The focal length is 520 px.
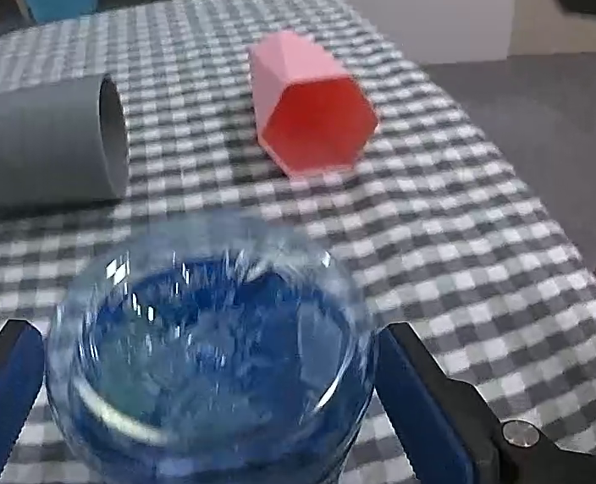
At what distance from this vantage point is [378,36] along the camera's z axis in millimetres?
428

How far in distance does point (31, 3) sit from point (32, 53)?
5.281 ft

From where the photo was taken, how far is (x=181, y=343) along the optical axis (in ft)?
0.326

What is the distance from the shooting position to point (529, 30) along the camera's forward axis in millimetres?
1458

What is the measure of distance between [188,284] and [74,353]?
1.11 inches

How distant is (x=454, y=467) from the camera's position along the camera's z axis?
7.6 centimetres

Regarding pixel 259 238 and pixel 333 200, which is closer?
pixel 259 238

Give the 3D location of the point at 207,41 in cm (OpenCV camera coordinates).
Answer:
(-7.6, -17.6, 42.8)

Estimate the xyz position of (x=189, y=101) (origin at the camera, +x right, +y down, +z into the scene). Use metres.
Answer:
(-0.077, -0.100, 0.357)

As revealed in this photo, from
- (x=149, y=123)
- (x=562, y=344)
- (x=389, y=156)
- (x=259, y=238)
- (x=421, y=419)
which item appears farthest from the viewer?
(x=149, y=123)

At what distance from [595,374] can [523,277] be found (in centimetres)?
6.2

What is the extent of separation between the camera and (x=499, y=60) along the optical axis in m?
1.497

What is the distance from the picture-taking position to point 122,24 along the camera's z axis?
465mm

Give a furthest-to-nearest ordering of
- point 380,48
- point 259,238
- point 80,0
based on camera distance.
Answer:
1. point 80,0
2. point 380,48
3. point 259,238

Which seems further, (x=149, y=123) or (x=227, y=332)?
(x=149, y=123)

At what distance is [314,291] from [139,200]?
0.654 feet

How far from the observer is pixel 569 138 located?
47.74 inches

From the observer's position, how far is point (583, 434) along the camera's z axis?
0.183 meters

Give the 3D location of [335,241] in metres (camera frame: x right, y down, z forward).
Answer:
(0.019, 0.000, 0.263)

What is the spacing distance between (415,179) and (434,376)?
0.212 meters

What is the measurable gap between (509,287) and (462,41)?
138.3cm

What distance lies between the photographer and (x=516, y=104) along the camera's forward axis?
131.5 centimetres
